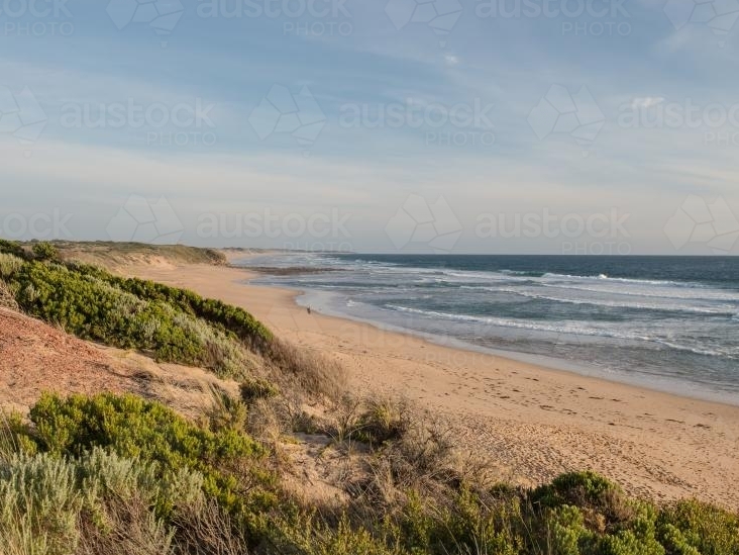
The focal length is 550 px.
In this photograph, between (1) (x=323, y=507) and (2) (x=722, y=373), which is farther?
(2) (x=722, y=373)

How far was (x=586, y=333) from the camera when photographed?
21808 millimetres

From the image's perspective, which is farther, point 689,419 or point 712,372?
point 712,372

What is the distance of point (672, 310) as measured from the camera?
3002 centimetres

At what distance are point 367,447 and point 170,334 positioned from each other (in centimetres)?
452

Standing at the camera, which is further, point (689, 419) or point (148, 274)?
point (148, 274)

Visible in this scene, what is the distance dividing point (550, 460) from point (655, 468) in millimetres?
1644

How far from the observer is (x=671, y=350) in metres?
18.5

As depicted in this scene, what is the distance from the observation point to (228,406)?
6.73 meters

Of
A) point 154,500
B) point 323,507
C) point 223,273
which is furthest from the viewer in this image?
point 223,273

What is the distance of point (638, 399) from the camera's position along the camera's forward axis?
494 inches

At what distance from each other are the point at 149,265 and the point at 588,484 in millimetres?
63276

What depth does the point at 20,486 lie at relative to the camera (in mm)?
3127

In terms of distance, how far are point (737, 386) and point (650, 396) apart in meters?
2.95

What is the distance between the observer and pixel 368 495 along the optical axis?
5.02m

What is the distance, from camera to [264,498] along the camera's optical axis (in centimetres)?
408

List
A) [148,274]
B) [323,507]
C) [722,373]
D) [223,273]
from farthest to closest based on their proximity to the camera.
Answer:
[223,273]
[148,274]
[722,373]
[323,507]

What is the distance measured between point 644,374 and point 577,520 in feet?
42.2

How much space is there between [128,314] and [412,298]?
27.1 m

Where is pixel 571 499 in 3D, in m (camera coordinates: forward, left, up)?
(4.85, -1.77, -1.95)

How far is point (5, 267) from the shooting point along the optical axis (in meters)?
10.3

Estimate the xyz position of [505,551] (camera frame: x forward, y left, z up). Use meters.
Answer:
(3.42, -0.84, -1.70)

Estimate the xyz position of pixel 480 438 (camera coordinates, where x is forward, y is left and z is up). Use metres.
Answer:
(8.74, -1.75, -2.55)
